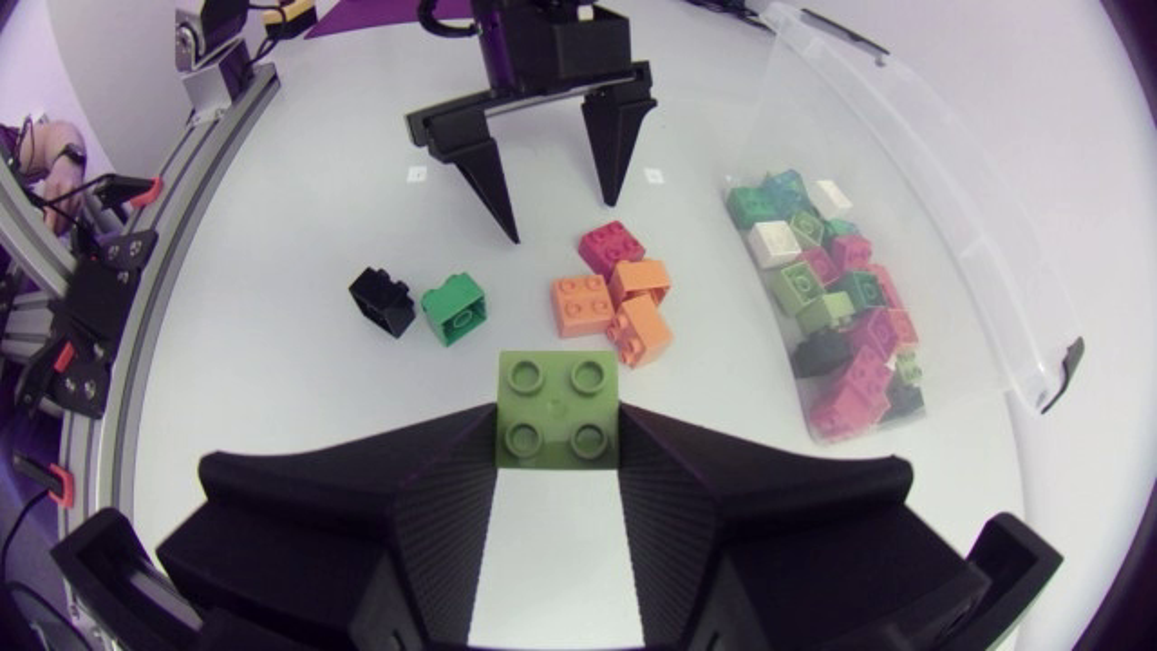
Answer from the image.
Question: Does the orange brick near (581, 299) measure wider than 3 inches across?
Answer: no

Question: What's the camera depth reading for the lime green brick near (555, 434)? In inches, please. Digits only.
Answer: 3.8

Question: What's the depth of the pink brick near (608, 245) in this frame? In inches, please. Digits only.
Answer: 10.5

